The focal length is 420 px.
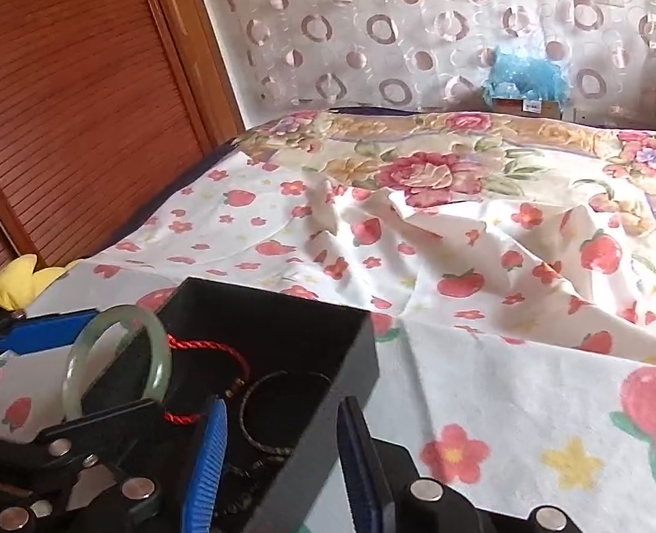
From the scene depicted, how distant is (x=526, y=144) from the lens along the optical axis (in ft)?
3.341

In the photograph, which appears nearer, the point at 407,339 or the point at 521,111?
the point at 407,339

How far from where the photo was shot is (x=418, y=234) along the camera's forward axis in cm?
77.2

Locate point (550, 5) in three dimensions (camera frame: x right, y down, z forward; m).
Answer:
(0.968, -1.122, 1.344)

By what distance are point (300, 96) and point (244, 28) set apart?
18.78 inches

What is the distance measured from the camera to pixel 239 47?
198.8cm

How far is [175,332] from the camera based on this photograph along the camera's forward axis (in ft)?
0.834

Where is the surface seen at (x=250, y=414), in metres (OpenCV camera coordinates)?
(-0.044, 0.084, 0.226)

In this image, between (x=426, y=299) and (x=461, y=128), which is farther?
(x=461, y=128)

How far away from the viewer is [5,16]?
0.605 meters

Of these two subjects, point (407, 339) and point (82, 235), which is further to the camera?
point (82, 235)

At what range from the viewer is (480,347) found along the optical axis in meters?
0.244

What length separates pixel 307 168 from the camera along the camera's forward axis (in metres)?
1.110

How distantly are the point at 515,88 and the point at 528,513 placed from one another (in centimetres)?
182.6

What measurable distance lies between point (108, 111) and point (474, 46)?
1.512 meters

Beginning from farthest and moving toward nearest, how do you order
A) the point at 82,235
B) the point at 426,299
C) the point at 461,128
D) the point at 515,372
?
the point at 461,128
the point at 82,235
the point at 426,299
the point at 515,372

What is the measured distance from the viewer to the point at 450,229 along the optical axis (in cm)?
72.3

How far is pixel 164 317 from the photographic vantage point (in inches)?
9.62

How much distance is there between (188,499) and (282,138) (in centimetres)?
125.0

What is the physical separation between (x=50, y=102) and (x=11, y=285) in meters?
0.514

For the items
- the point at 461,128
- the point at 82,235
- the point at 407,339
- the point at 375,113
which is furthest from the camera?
the point at 375,113

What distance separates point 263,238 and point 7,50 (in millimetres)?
747

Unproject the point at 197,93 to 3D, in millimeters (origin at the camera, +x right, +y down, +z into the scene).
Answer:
(-402, -564, 1227)
